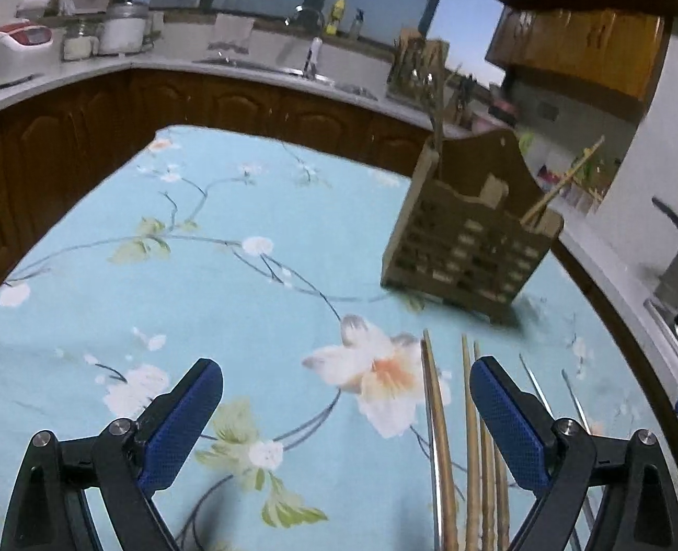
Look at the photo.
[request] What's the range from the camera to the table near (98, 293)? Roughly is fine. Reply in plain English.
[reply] The camera is 199 mm from the table near (98, 293).
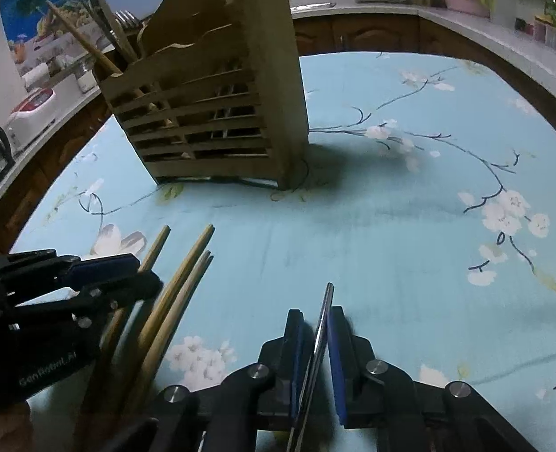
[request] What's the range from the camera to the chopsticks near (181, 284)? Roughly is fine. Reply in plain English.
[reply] The camera is 159 mm from the chopsticks near (181, 284).
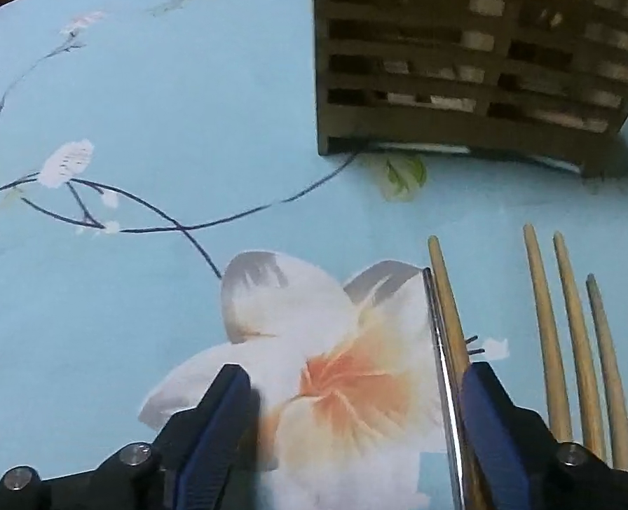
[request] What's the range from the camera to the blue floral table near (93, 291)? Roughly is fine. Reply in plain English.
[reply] The camera is 150 mm from the blue floral table near (93, 291).
